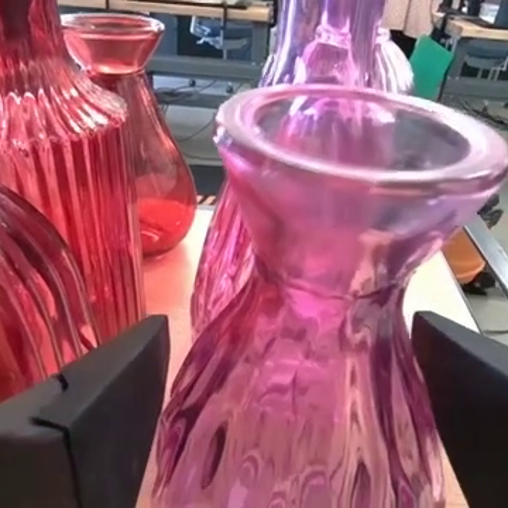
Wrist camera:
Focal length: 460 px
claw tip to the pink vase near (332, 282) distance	2.7 cm
